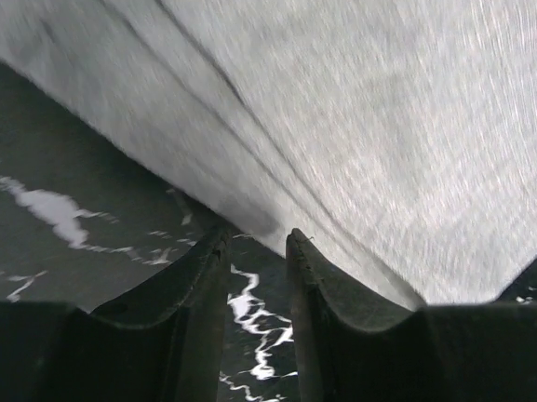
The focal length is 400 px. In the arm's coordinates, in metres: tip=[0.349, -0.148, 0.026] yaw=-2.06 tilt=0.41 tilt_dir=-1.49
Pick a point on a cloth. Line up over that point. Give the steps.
Cloth: at (402, 105)
Going straight down, the gripper lands at: (249, 218)
Gap right in the picture ≈ 0.059 m
Gap up in the picture ≈ 0.039 m
Picture right, in the arm's axes = (cos(yaw), sin(yaw)) = (cos(-2.06), sin(-2.06)) = (-0.470, -0.883)
Picture up, in the arm's axes = (-sin(yaw), cos(yaw)) = (0.883, -0.470)
Move = gap right × picture right + gap up × picture up = 0.059 × (-0.470, -0.883) + 0.039 × (0.883, -0.470) = (0.007, -0.070) m
Goal = tip + move = (0.349, -0.148) + (0.007, -0.070) = (0.356, -0.218) m
Length of the move = √(0.007² + (-0.070)²) = 0.070 m
Lined up before the move (within 0.02 m)? 0.070 ≥ 0.02, so no
